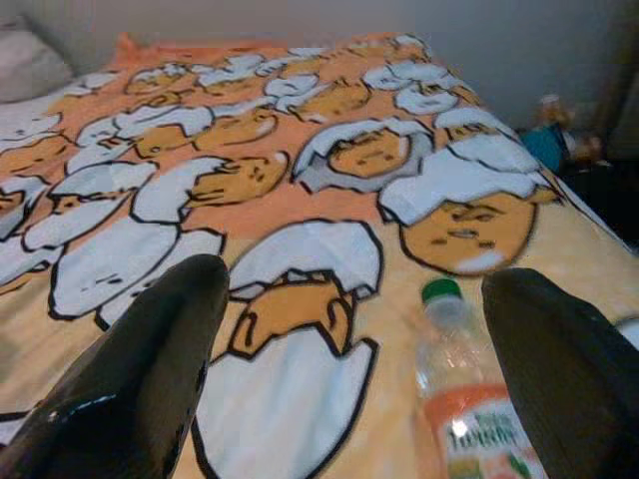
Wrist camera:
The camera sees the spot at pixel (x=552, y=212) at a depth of 395mm.
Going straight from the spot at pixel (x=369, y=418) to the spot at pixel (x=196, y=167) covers 406mm.
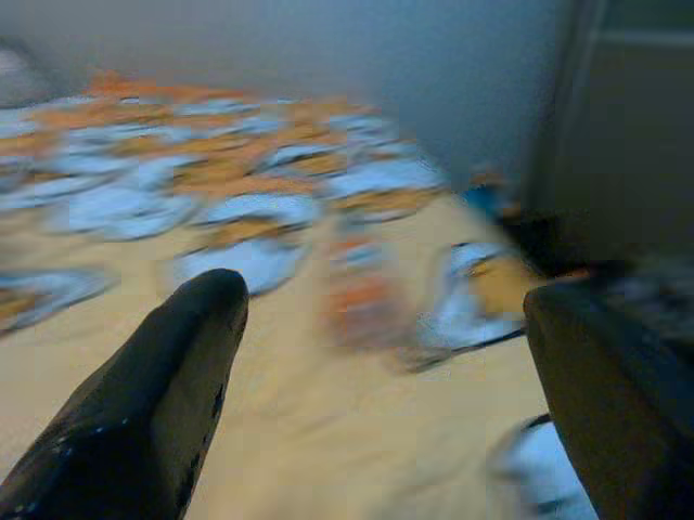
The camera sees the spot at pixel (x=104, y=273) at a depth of 404mm.
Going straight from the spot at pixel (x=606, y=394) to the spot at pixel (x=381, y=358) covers 266mm.
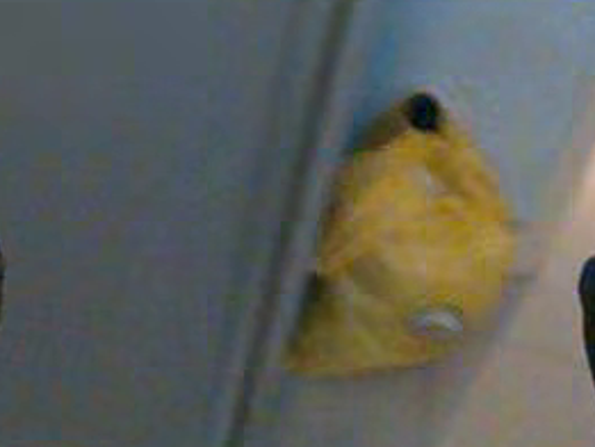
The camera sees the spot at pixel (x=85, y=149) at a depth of 608mm.
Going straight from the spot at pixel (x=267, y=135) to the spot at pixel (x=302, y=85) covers 49mm.
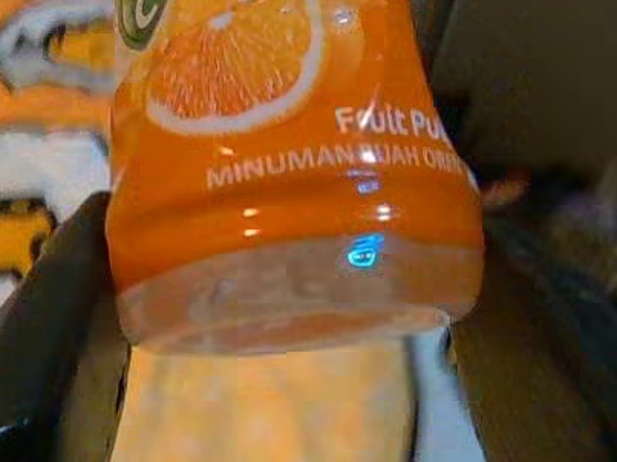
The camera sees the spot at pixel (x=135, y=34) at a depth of 98mm.
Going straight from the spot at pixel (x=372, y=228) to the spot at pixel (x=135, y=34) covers 54mm.
